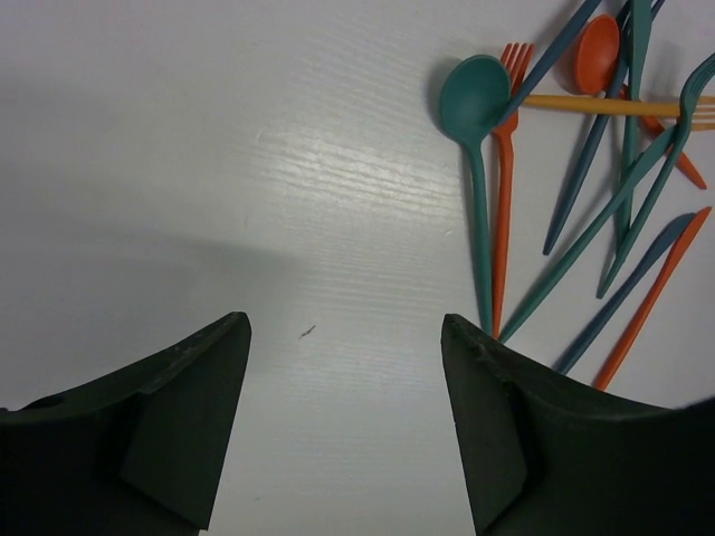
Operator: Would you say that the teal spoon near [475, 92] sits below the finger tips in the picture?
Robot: no
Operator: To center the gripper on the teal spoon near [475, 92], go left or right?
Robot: right
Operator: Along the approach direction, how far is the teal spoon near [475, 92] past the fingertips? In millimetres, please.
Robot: about 136 mm
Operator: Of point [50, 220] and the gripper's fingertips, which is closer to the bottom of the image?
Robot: the gripper's fingertips
